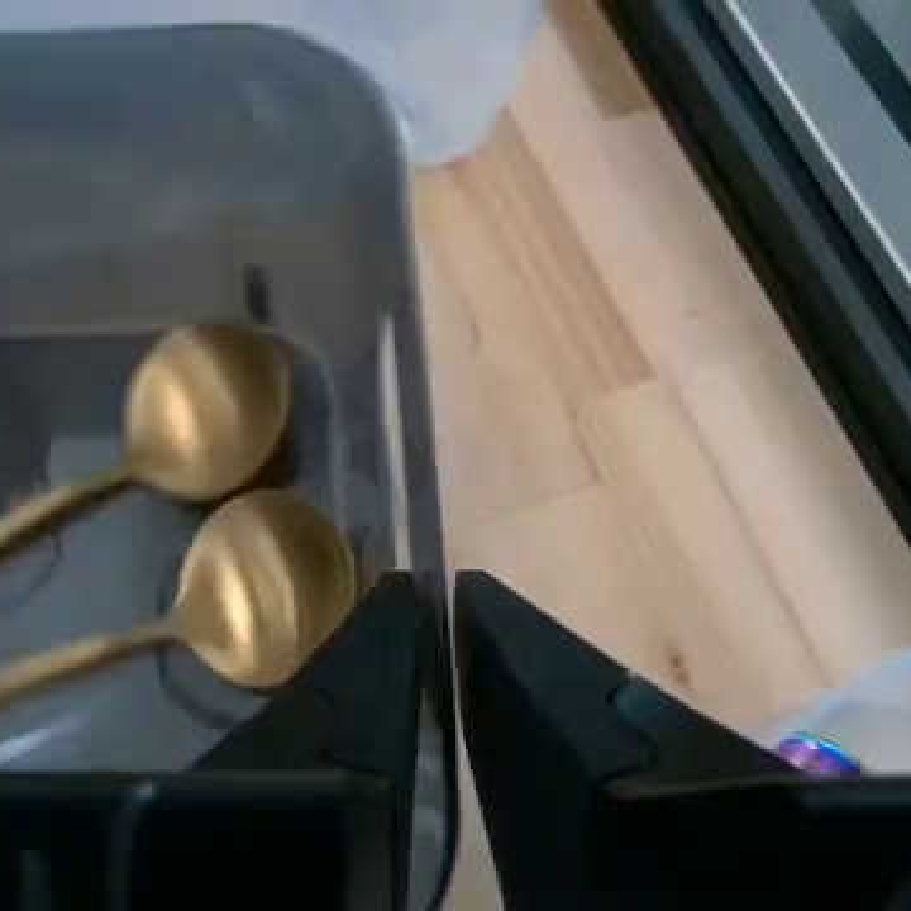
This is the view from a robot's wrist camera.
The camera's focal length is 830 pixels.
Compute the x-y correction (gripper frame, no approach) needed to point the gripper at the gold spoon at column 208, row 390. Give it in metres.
left 0.043 m and up 0.010 m
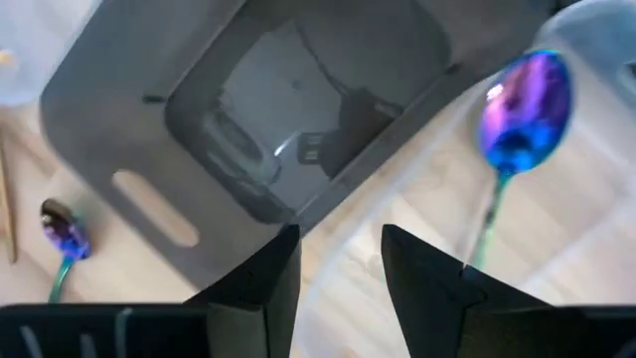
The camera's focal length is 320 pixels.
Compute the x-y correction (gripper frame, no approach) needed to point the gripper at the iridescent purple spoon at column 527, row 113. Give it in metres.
right 0.096 m and up 0.030 m
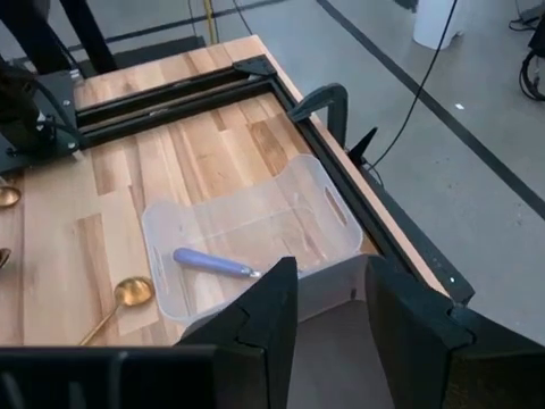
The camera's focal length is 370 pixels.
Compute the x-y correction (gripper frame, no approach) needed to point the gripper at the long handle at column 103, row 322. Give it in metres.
left 0.220 m and down 0.196 m
